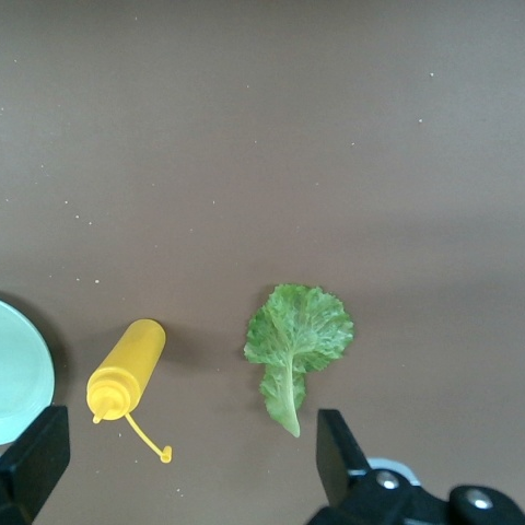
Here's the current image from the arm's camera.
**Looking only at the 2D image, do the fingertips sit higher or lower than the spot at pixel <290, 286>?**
Lower

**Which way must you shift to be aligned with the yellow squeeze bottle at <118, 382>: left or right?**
Left

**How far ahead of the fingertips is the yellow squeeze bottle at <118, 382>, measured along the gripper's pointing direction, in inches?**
Roughly 7.3 inches

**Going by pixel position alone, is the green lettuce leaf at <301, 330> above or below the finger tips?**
Above

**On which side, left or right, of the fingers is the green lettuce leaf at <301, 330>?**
Right

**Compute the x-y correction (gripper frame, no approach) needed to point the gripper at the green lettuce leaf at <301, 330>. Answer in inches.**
3.9 inches right, then 2.0 inches down

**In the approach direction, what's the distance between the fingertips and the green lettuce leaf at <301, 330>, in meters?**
Roughly 0.305 meters

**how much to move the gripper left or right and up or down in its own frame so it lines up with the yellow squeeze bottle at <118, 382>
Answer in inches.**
3.0 inches left, then 2.4 inches down

